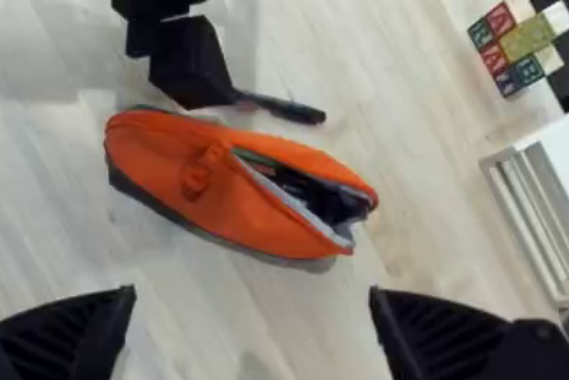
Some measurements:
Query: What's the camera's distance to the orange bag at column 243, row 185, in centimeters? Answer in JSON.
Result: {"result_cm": 40.8}
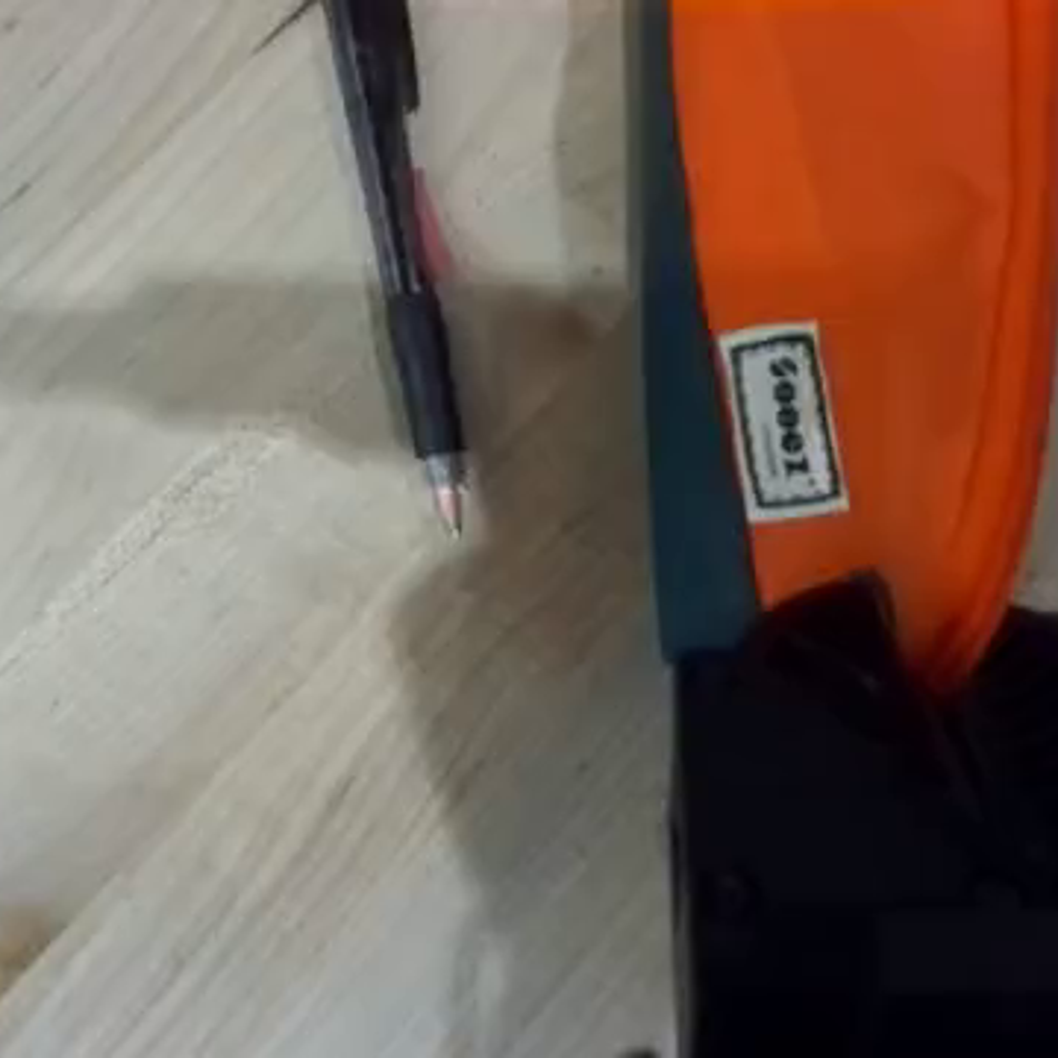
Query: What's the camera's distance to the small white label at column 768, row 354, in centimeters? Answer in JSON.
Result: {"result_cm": 19.2}
